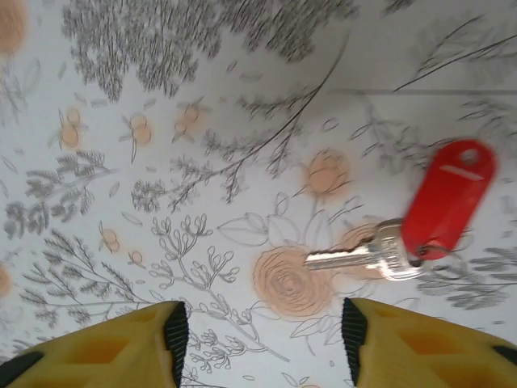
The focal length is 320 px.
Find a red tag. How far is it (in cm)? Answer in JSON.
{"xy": [460, 174], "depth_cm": 11.5}
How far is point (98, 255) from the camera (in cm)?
18.8
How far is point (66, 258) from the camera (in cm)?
19.8
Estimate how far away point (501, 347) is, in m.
0.063
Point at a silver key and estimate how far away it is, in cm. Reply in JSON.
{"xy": [381, 252], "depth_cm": 13.4}
